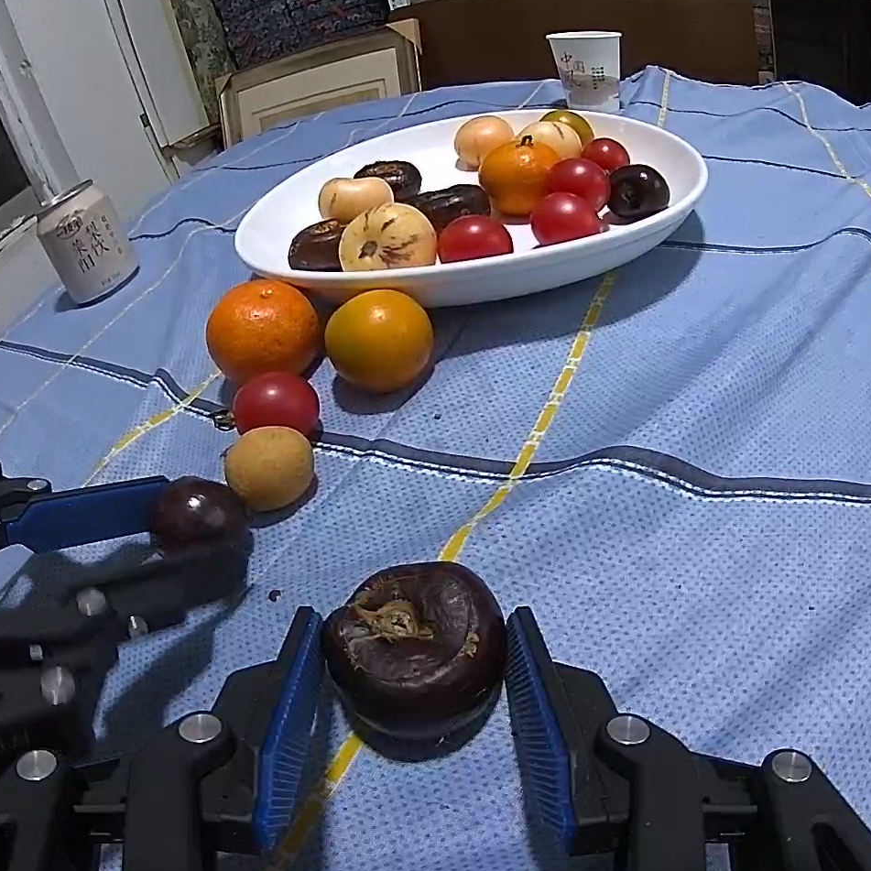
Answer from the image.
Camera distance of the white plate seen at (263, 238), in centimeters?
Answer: 28.2 cm
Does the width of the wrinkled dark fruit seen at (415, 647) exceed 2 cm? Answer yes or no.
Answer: Yes
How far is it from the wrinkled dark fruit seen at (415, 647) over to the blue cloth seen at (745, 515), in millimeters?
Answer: 99 mm
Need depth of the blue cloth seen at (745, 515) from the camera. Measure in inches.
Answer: 5.4 in
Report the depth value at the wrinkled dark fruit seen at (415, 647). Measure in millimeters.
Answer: 112 mm
